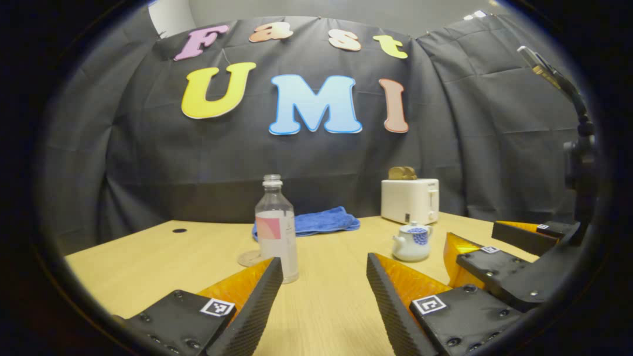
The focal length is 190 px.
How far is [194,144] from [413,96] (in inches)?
43.30

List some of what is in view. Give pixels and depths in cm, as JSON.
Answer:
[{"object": "coaster", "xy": [247, 258], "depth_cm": 38.4}]

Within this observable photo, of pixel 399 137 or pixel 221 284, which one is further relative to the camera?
pixel 399 137

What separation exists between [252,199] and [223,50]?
0.906 m

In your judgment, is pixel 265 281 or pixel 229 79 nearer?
pixel 265 281

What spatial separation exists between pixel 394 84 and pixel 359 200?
69.7 cm

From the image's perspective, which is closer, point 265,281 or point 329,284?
point 265,281

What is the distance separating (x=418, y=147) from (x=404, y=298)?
0.887 m

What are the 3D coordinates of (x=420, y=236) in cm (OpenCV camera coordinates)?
(20.3, 13.1, 31.2)

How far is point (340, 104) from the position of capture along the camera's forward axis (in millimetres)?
745

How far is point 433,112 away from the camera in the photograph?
0.803m

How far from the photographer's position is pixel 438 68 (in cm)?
75.0

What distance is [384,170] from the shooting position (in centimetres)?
77.3

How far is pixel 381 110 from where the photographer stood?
779 millimetres

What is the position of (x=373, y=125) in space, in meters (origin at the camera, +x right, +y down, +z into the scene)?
(0.253, -0.263, 0.771)

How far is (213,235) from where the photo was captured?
0.534m

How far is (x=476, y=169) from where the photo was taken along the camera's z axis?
2.000ft

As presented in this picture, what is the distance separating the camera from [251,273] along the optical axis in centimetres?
11.2
